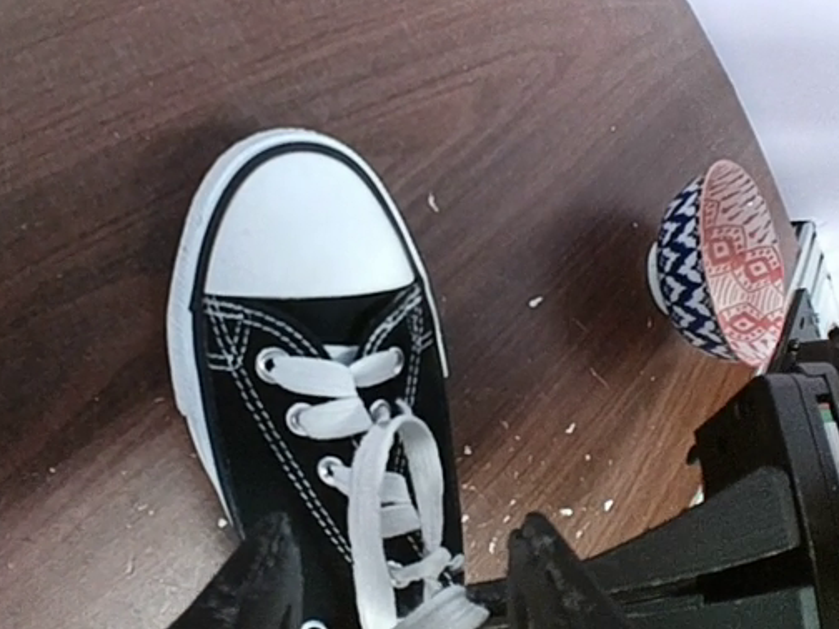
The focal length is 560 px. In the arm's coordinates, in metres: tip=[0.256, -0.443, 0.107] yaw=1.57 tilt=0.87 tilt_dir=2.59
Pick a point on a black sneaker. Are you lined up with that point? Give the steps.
Black sneaker: at (308, 366)
Spot straight below the gripper: (287, 493)
Gap right in the picture: about 0.002 m
Gap up in the picture: about 0.035 m
Picture right, in the arm's axes = (cos(yaw), sin(yaw)) = (cos(1.57), sin(1.57)) = (0.001, 1.000)
Picture up, in the arm's axes = (-sin(yaw), cos(yaw)) = (-1.000, 0.001)
Move = gap right * picture right + gap up * picture up = 0.002 * (0.001, 1.000) + 0.035 * (-1.000, 0.001) = (-0.035, 0.002) m
Target = tip + move = (0.256, -0.443) + (-0.035, 0.002) = (0.221, -0.441) m
Distance to move = sqrt((-0.035)^2 + 0.002^2) = 0.035 m
Lined up (within 0.02 m)? 0.035 >= 0.02, so no
